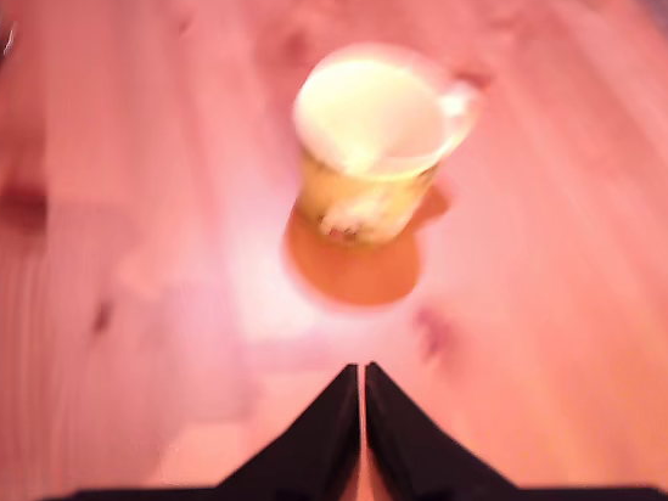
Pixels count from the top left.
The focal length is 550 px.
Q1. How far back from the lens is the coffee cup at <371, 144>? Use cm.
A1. roughly 31.0 centimeters

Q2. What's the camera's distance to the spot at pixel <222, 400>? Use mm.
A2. roughly 265 millimeters

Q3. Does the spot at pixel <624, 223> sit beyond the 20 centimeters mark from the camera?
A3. yes

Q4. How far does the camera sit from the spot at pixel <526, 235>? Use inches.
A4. roughly 13.3 inches

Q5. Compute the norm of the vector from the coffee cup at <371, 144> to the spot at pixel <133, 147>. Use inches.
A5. roughly 5.9 inches

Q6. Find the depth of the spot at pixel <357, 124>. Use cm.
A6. roughly 30.5 centimeters

